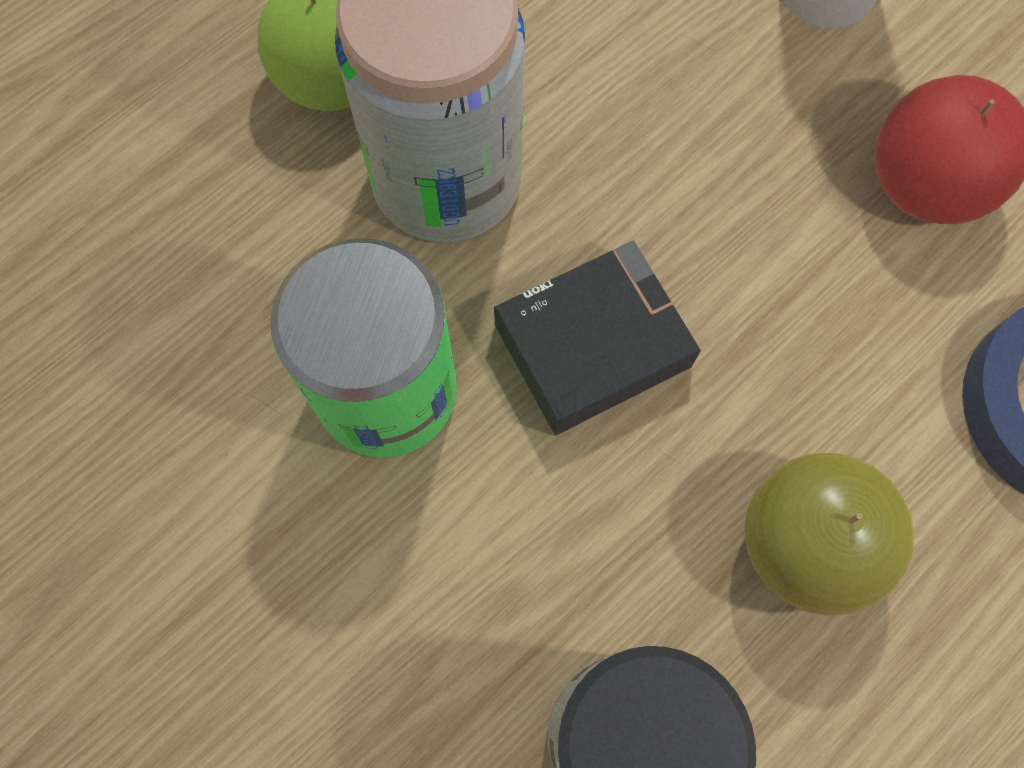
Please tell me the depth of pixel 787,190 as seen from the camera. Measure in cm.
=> 56.1
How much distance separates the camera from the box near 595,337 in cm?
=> 50.4
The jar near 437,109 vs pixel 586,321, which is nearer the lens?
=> jar near 437,109
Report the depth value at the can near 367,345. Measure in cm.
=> 41.6
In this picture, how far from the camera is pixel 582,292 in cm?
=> 51.2
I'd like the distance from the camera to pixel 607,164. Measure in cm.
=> 56.6
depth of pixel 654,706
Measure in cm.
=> 37.3
